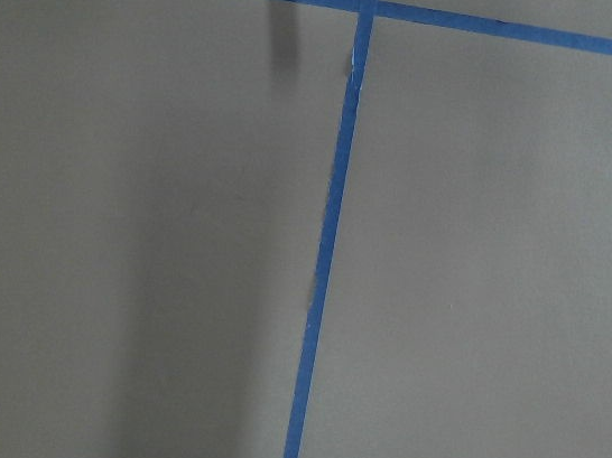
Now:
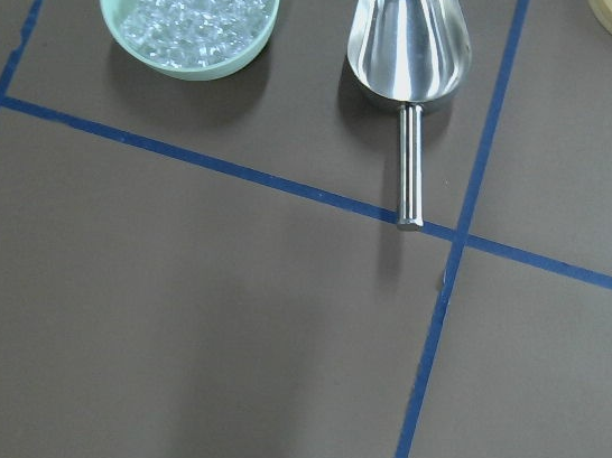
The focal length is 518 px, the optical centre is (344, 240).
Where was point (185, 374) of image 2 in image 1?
[68, 209]
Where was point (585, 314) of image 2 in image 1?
[527, 80]
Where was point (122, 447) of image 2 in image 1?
[16, 295]
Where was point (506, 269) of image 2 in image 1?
[427, 38]
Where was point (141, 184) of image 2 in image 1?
out of view
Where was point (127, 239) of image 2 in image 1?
out of view
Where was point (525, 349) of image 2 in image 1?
[456, 132]
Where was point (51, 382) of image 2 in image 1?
out of view
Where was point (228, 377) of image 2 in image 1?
[116, 207]
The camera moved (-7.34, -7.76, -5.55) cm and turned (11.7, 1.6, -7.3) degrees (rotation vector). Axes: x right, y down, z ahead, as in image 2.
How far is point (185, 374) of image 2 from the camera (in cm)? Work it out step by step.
Same point in image 1: (68, 209)
Lens distortion: small
With the camera's turn undone = (68, 209) rotated by (-11.7, -1.6, 7.3) degrees = (48, 279)
Shift in x = 48 − 185 = -137 px
Pixels from centre = 48 − 344 = -296 px
Depth = (focal length × move right − pixels from centre × move ahead) ÷ shift = (518 × (-7.34) − (-296) × (-5.55)) ÷ (-137) = (-3802.12 − 1642.8) ÷ (-137) = -5444.92 ÷ (-137) = 39.7 cm
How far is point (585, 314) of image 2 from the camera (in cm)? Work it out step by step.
Same point in image 1: (527, 80)
Lens distortion: small
With the camera's turn undone = (527, 80) rotated by (-11.7, -1.6, 7.3) degrees = (516, 213)
Shift in y = 213 − 314 = -101 px
Pixels from centre = 213 − 240 = -27 px
Depth = (focal length × move down − pixels from centre × move ahead) ÷ shift = (518 × (-7.76) − (-27) × (-5.55)) ÷ (-101) = (-4019.68 − 149.85) ÷ (-101) = -4169.53 ÷ (-101) = 41.3 cm
